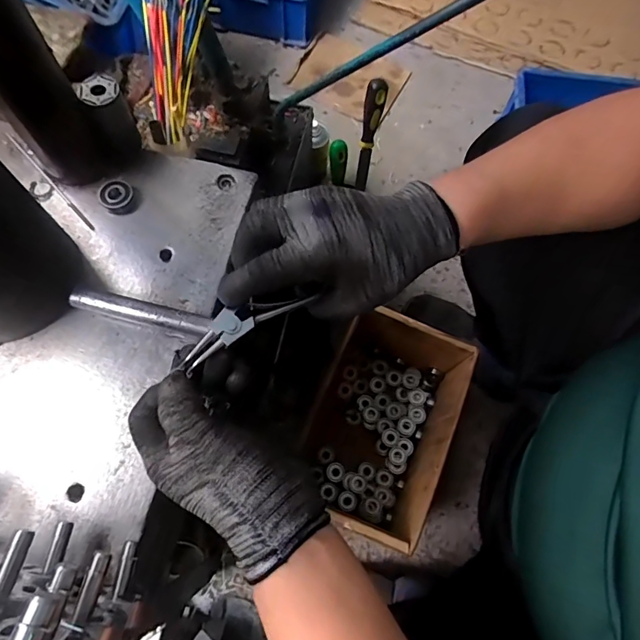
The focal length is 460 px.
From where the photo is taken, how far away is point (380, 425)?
812 millimetres

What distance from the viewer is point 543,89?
39.22 inches

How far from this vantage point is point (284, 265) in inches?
11.97

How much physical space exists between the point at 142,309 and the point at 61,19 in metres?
0.486

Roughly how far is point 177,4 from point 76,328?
0.346 m

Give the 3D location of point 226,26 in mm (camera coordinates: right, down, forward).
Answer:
(-236, -746, 1165)

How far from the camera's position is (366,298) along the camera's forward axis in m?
0.336

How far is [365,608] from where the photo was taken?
28.2 cm

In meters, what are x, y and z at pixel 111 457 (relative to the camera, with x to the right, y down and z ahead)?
(-0.176, 0.116, 0.387)

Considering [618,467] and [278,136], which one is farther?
[278,136]

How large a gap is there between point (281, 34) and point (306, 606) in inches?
49.91

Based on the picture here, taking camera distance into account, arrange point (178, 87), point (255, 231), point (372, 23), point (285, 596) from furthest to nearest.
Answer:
point (372, 23)
point (178, 87)
point (255, 231)
point (285, 596)

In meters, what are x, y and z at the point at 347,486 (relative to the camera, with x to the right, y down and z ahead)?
(0.046, 0.278, 0.768)

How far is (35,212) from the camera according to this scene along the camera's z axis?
40.9cm

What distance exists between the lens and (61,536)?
336 mm

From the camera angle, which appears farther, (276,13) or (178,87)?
(276,13)

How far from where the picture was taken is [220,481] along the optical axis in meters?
0.273

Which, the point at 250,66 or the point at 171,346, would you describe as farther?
the point at 250,66

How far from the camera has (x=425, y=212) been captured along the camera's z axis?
13.29 inches

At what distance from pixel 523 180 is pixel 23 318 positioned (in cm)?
43.3

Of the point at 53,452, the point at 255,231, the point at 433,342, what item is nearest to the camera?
the point at 255,231

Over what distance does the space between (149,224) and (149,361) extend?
0.146 meters

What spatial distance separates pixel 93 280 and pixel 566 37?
1.407 m
